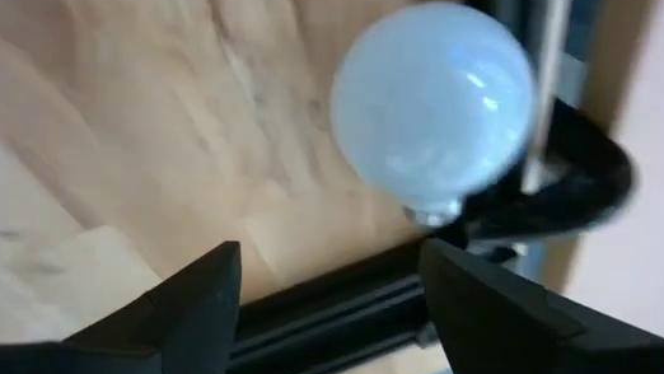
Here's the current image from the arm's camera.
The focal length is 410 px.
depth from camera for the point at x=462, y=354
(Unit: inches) 3.4 inches
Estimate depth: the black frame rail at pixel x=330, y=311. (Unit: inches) 8.4 inches
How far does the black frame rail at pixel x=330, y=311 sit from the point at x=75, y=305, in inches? 4.9 inches
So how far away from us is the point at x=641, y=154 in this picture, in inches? 8.9 inches
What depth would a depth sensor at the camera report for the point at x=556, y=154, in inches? 7.9 inches
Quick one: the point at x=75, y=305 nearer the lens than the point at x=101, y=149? No
